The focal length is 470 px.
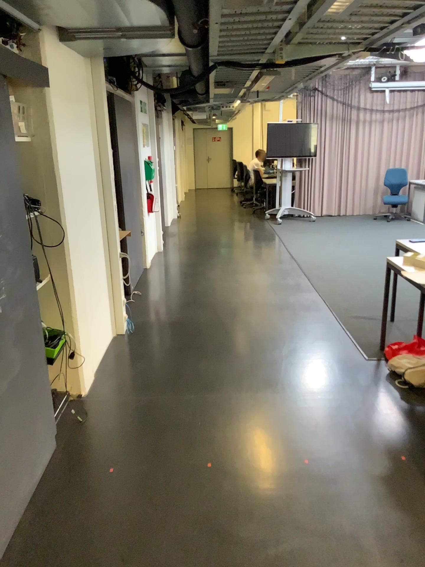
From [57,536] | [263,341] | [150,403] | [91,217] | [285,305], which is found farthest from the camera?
[285,305]

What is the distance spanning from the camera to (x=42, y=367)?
8.02ft

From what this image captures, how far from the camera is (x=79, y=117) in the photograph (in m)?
3.21

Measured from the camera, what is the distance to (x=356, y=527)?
78.7 inches

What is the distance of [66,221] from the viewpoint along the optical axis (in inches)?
113

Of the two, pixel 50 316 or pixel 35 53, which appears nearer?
pixel 35 53

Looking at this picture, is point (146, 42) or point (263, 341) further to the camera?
point (263, 341)

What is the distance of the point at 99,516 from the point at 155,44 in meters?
2.50

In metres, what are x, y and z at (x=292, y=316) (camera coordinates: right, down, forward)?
(0.75, 0.37, 4.37)

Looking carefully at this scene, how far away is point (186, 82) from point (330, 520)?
9.64 feet

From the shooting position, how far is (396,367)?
2.88m

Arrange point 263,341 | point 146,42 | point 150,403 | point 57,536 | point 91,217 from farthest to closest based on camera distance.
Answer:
point 263,341 > point 91,217 > point 150,403 > point 146,42 > point 57,536

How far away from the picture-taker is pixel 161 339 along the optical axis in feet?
13.0

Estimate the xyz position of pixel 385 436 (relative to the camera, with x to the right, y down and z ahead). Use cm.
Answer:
(96, 88, 259)

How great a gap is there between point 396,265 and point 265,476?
170cm

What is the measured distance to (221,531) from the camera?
199 cm

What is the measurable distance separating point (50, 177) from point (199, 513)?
6.26ft

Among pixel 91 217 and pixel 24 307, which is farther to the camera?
pixel 91 217

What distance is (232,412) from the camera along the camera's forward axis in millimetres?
2867

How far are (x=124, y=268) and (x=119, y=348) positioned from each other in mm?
829

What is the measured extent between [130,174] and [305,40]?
2.67m

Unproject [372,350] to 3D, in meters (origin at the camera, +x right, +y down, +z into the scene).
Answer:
(1.26, 0.57, 3.69)

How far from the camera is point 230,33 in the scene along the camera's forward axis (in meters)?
2.47
